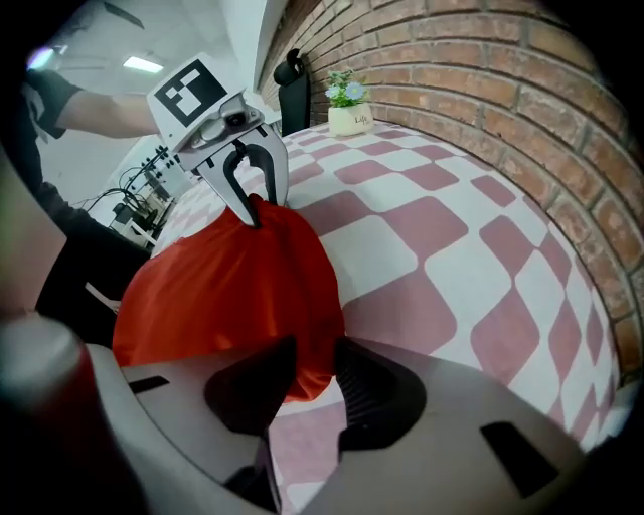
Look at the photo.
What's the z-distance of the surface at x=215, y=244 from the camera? About 168 mm from the camera.
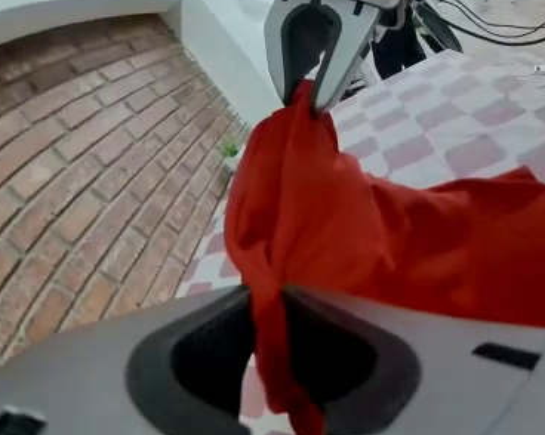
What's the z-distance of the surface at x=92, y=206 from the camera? About 384 mm from the camera.
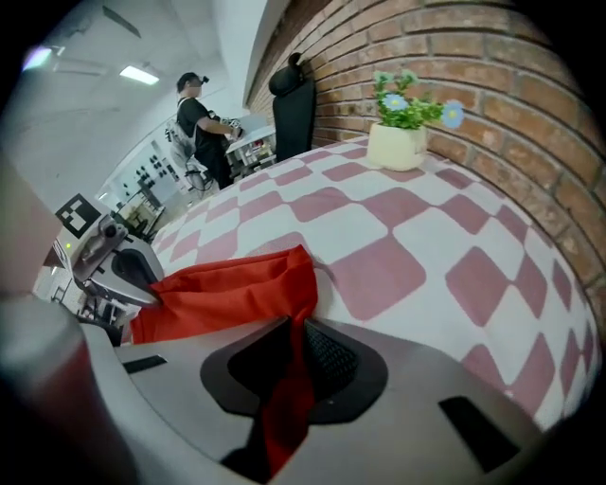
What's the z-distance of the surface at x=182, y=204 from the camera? About 2759 mm from the camera.
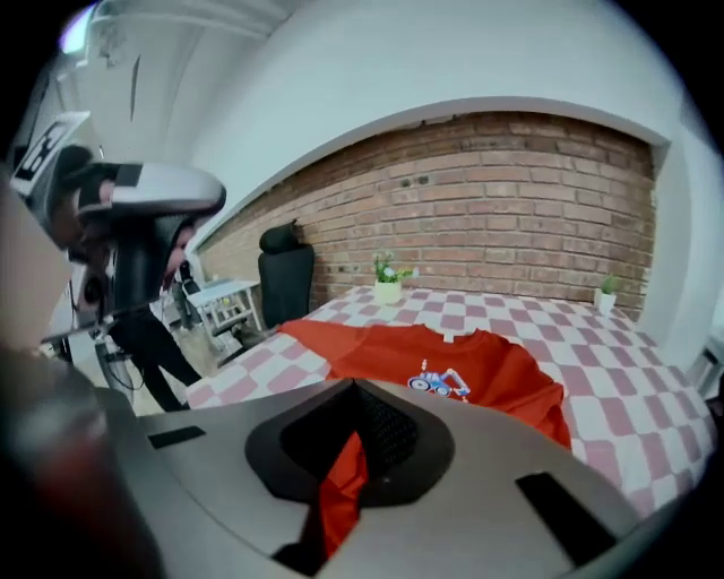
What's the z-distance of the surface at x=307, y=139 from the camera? About 598 mm from the camera.
